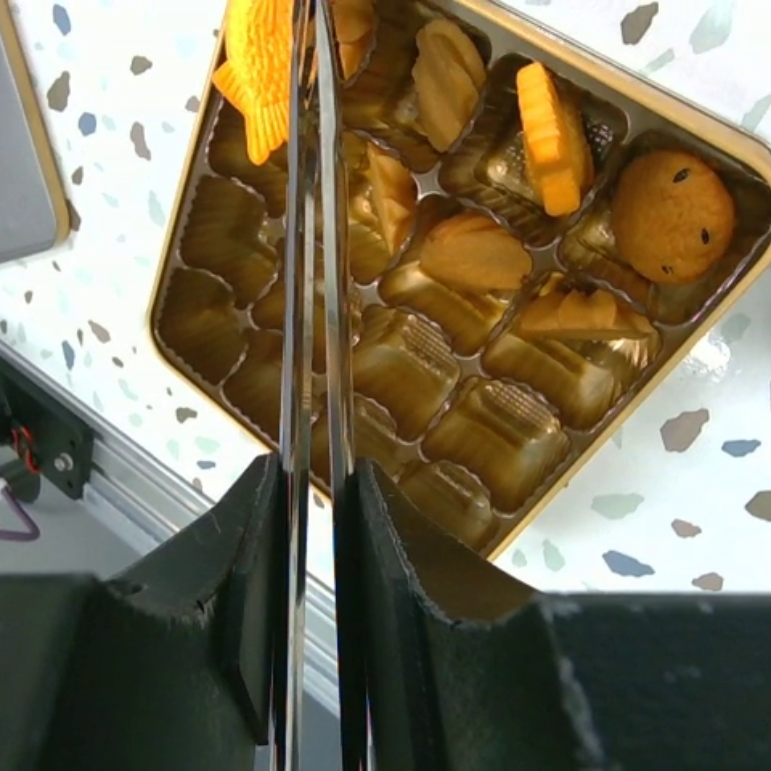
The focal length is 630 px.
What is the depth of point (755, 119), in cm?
18.9
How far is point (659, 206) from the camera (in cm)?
18.5
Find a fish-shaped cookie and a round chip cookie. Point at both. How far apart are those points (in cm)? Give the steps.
Fish-shaped cookie: at (261, 65), depth ≈ 20.2 cm
Round chip cookie: at (670, 214), depth ≈ 18.3 cm
Offset across the image ≈ 13.3 cm
Depth offset = 20.2 - 18.3 = 1.9 cm
Distance = sqrt(offset across the image^2 + depth offset^2) = sqrt(13.3^2 + 1.9^2) = 13.4 cm
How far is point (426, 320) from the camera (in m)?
0.221
